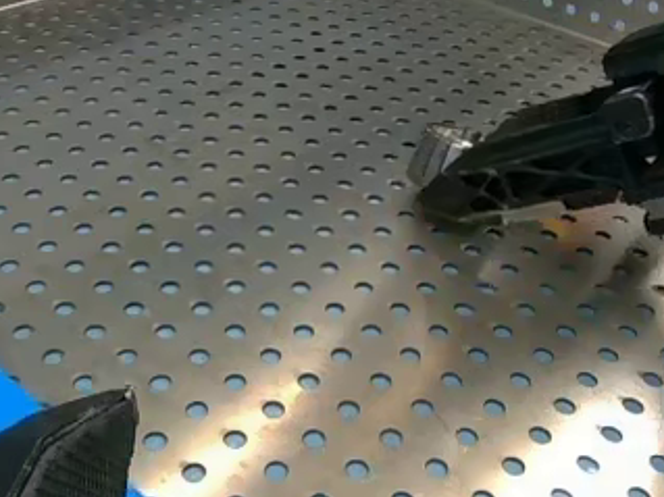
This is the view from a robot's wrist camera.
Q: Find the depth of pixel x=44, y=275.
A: 27.2 cm.
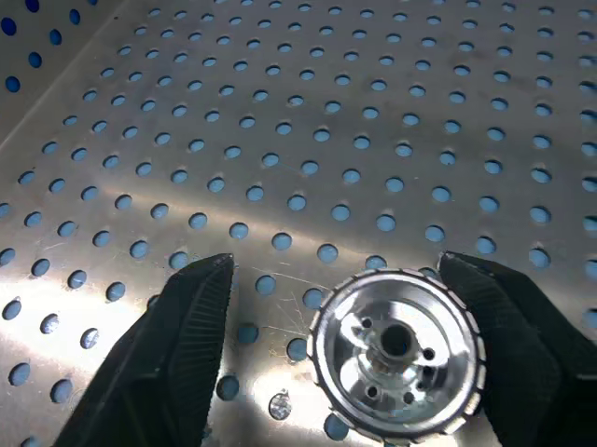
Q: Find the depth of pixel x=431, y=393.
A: 7.8 cm.
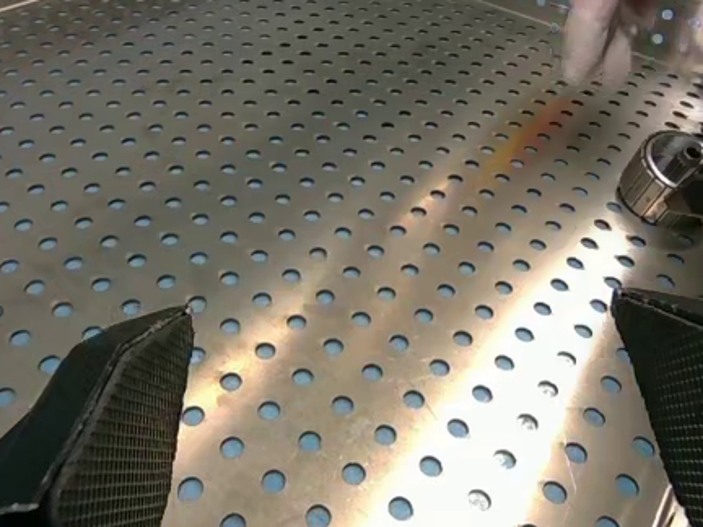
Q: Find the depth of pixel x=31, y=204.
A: 25.6 cm.
